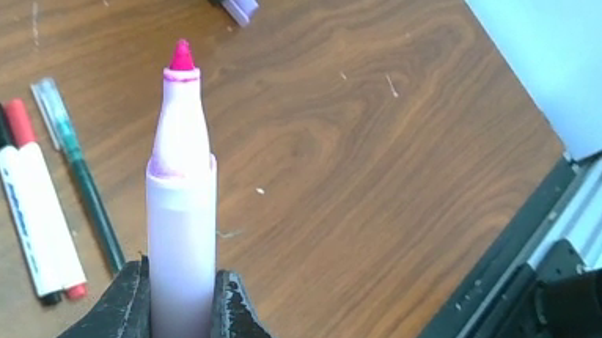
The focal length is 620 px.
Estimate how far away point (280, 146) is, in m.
0.475
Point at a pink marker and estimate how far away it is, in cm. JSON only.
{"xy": [181, 180], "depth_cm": 12.1}
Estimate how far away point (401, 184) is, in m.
0.535
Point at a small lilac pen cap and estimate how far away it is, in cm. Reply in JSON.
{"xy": [241, 7], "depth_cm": 49.1}
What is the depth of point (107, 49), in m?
0.425
